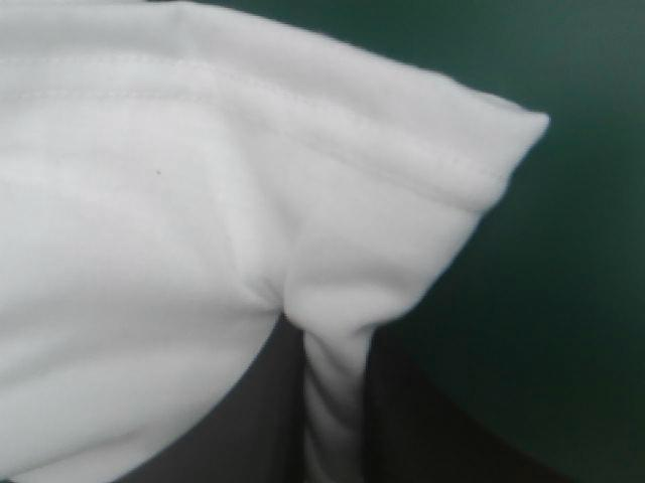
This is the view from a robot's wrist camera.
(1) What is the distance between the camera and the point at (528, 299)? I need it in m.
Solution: 0.108 m, roughly.
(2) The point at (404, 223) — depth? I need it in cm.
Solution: It's roughly 10.9 cm from the lens.
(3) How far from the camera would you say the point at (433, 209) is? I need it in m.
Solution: 0.108 m.
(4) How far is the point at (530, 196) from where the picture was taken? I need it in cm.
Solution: Approximately 10.4 cm.
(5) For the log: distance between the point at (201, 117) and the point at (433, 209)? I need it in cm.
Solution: The distance is about 6.1 cm.
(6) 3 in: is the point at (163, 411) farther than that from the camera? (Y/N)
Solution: Y
